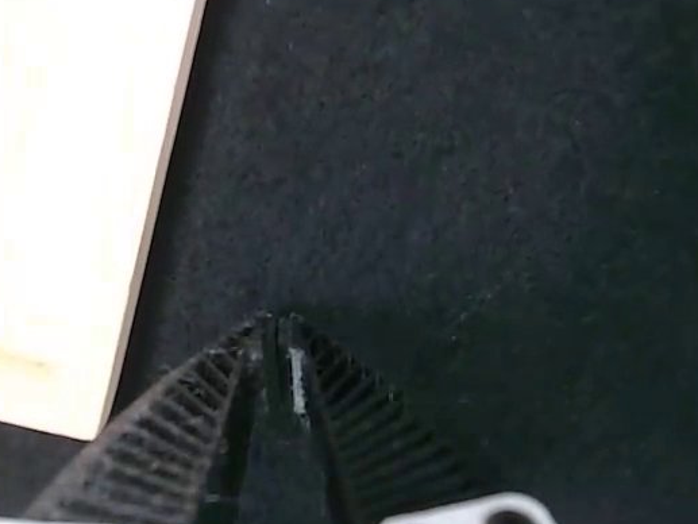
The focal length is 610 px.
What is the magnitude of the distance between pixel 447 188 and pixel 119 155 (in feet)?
0.206

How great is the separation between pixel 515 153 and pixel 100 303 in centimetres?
8.6

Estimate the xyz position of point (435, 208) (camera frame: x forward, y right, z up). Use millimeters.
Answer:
(123, 17, 11)

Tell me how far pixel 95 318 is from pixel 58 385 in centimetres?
1.6

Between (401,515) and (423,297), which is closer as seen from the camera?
(401,515)

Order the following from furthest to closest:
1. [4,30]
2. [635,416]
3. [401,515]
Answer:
[635,416] > [4,30] > [401,515]

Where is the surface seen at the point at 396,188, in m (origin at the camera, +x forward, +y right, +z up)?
(0.121, 0.009, 0.015)

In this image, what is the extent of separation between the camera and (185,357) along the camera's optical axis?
4.88 inches

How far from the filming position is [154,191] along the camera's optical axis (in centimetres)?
11.3

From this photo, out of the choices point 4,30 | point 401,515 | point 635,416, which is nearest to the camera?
point 401,515

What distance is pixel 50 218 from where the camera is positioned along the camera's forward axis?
114 mm

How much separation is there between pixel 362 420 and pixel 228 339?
0.032 m

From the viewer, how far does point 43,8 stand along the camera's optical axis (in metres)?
0.106

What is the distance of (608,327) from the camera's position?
0.434ft

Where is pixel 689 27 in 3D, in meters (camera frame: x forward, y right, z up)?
(0.120, 0.065, 0.045)

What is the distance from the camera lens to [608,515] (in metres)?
0.143

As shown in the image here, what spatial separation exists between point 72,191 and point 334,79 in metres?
0.053

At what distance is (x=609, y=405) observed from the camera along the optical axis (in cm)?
13.6

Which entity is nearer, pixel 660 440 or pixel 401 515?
pixel 401 515

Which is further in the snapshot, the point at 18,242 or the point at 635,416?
the point at 635,416

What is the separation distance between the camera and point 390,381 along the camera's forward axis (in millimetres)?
130

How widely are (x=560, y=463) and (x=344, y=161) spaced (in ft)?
0.269

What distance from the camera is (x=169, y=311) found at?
0.399 ft
